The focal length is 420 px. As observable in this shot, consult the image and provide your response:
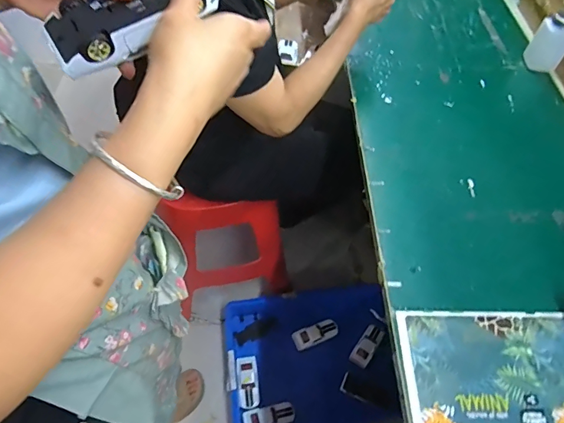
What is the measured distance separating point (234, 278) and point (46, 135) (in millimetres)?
800

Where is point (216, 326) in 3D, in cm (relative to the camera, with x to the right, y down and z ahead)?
(-19.6, 34.5, 125.0)

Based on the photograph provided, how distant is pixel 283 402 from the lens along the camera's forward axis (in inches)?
43.13

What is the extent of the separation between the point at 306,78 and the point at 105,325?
47.5 cm

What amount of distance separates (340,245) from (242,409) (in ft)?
1.966

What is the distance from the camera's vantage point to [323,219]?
1.487 metres

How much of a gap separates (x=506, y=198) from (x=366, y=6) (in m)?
0.375

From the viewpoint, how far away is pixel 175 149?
24.7 cm

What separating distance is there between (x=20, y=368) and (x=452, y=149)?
642 mm

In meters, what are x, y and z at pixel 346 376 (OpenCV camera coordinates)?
(0.183, 0.464, 1.154)

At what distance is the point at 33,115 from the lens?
0.961ft

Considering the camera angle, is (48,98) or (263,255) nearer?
(48,98)

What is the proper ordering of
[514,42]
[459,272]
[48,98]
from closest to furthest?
1. [48,98]
2. [459,272]
3. [514,42]

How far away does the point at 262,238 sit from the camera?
1.035 m

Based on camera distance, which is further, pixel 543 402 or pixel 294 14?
pixel 294 14

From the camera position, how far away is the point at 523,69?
0.815m

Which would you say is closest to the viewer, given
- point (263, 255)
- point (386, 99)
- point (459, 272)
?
point (459, 272)

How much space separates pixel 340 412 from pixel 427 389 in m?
0.739

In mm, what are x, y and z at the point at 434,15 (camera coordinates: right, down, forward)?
(336, -430, 910)

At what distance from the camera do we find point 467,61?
2.672 ft

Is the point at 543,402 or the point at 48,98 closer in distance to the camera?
the point at 48,98

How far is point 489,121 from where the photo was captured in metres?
0.720

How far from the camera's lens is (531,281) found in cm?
54.0
